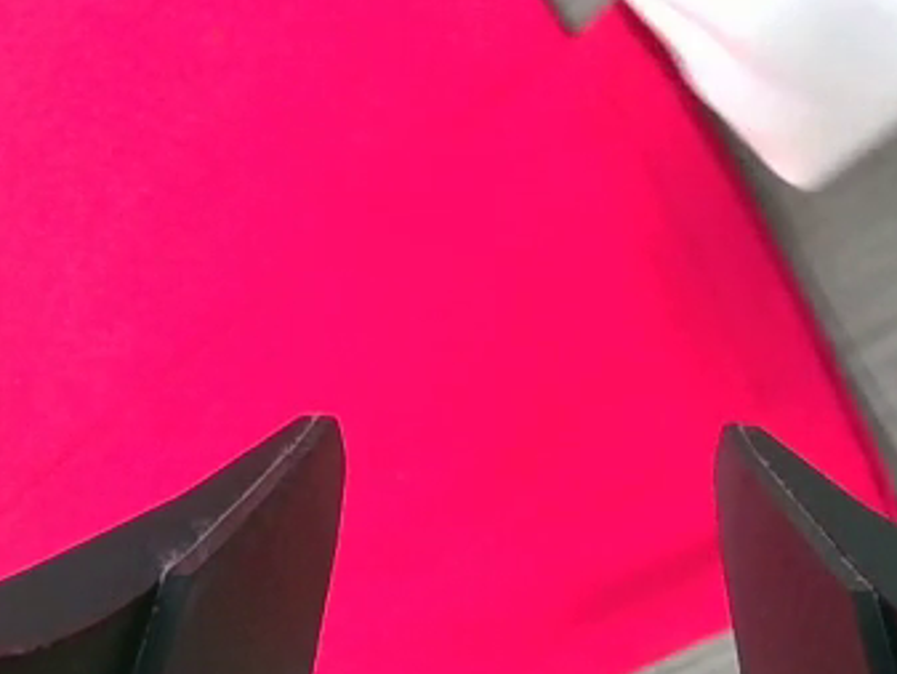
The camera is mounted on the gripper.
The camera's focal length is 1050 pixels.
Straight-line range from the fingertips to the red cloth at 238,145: 7in.
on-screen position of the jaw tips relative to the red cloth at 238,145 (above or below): Below.
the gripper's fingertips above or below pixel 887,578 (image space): Above.
